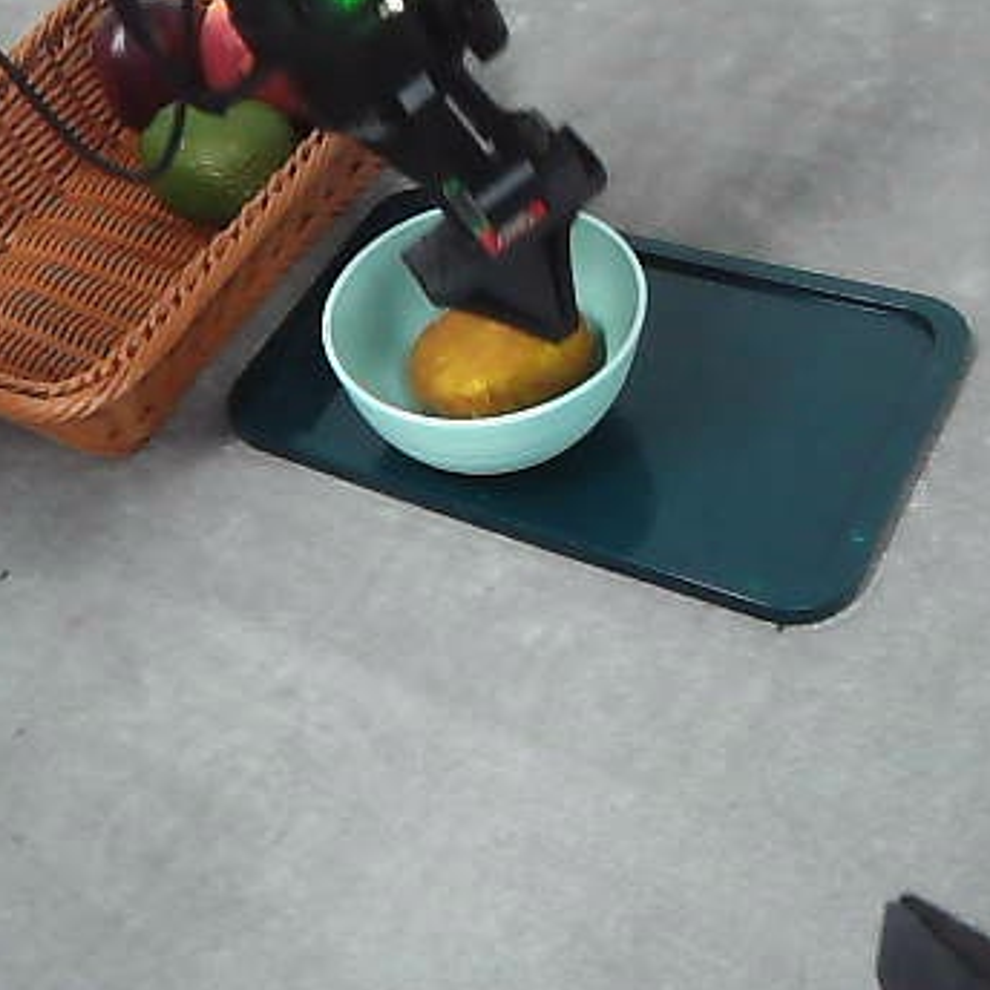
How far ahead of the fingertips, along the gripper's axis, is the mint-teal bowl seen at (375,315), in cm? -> 41.1 cm
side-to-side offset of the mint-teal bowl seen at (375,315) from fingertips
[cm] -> 1.1 cm left
